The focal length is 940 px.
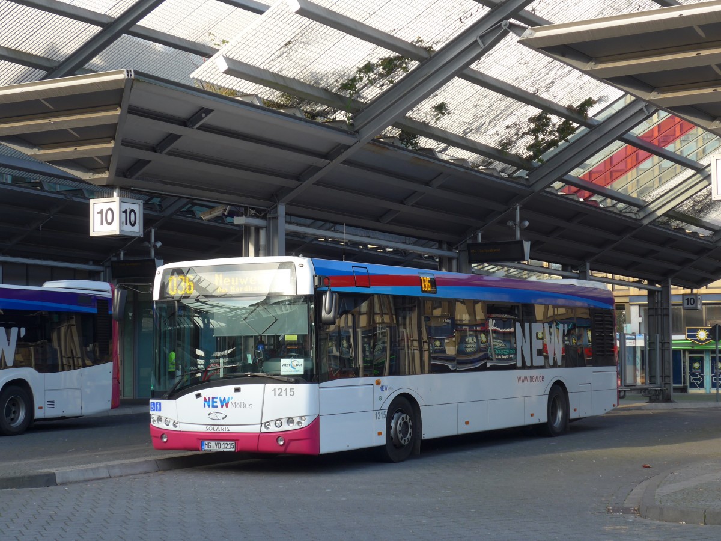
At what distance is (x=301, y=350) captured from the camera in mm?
11758

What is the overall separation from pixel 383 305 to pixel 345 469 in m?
2.36

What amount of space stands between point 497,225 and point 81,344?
34.3ft

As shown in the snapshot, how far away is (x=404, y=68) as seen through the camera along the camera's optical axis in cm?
1582

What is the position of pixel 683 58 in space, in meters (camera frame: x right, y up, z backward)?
(3.72, 2.44, -10.81)

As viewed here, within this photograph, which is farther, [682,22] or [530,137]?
[530,137]

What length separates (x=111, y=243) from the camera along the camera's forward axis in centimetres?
2538

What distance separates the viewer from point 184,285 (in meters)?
12.6

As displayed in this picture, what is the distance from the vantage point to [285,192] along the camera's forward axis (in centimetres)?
1789

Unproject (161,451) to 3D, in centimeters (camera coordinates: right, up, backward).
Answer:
(-294, -268, -1389)

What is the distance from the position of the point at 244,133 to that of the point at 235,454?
5.20m

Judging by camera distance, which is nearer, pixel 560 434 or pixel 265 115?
pixel 265 115

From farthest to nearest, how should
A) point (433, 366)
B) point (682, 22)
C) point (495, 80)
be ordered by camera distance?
point (495, 80)
point (433, 366)
point (682, 22)

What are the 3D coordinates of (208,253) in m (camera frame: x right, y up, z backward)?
(-4.49, 0.50, -27.67)

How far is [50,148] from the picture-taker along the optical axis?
49.8 feet

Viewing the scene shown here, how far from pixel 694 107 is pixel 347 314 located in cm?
551

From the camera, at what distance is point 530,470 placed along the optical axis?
12.5m

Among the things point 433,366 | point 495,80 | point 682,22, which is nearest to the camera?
point 682,22

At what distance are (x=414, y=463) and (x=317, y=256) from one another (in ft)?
55.9

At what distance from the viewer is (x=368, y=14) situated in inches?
564

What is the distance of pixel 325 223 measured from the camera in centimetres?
2456

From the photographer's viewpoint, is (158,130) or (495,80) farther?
(495,80)

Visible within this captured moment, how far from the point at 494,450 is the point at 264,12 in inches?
307
